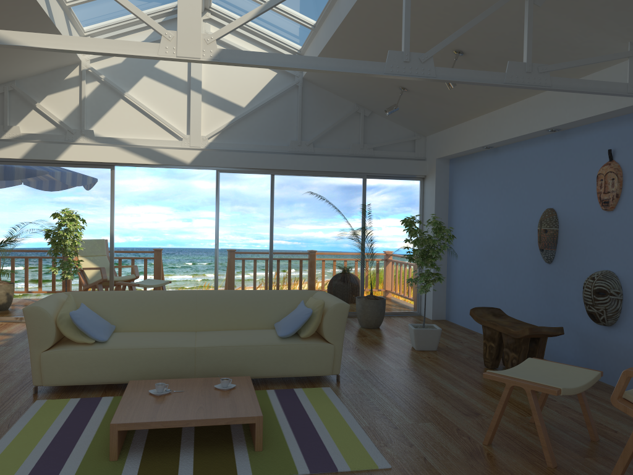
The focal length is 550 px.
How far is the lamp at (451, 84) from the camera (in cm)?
504.5
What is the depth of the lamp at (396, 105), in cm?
641.2
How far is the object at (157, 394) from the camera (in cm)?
339.3
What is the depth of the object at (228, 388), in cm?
352.8
